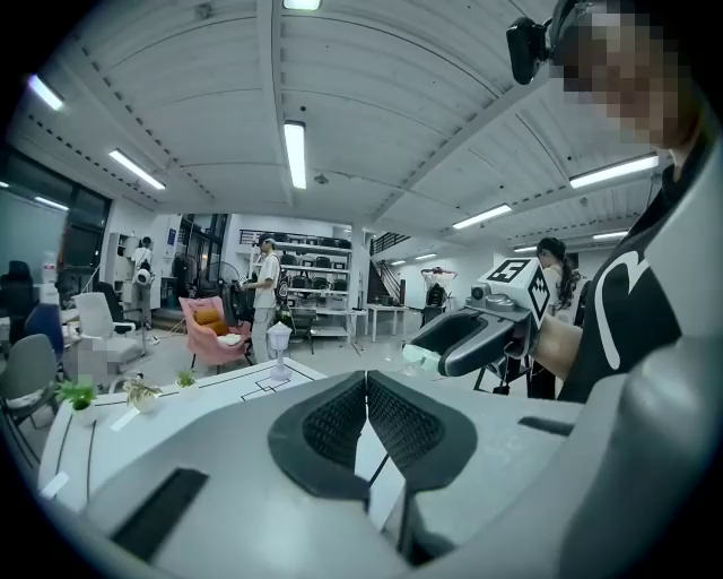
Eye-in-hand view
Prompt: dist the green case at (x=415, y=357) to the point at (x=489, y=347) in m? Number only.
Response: 0.08

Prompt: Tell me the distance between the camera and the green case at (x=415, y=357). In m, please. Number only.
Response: 0.18

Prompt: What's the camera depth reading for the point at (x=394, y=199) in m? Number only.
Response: 2.96

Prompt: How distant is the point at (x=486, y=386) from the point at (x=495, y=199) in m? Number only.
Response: 3.17

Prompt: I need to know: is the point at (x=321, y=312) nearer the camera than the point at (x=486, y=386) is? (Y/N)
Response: N

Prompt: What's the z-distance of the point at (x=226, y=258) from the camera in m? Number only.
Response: 4.31

